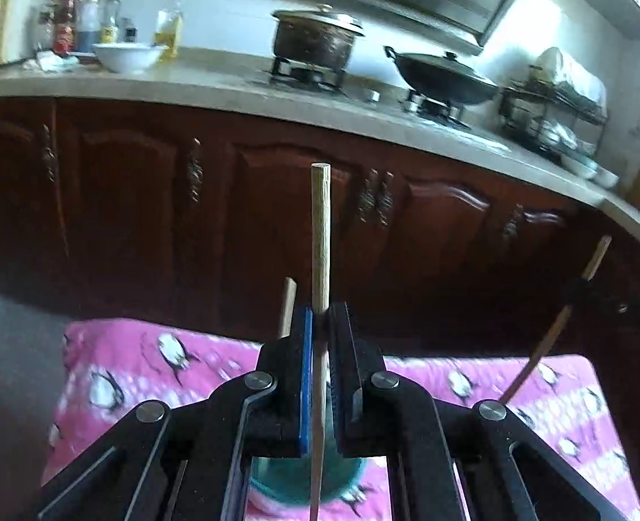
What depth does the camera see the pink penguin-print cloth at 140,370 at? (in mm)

361 mm.

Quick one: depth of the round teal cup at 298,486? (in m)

It's 0.262 m away.

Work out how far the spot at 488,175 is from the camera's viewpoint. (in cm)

Maybe 79.6 cm.

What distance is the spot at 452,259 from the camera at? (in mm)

About 938 mm.

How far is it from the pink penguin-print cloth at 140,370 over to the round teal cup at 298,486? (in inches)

Roughly 8.9 in in a straight line.

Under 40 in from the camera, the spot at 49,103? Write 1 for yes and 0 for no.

1

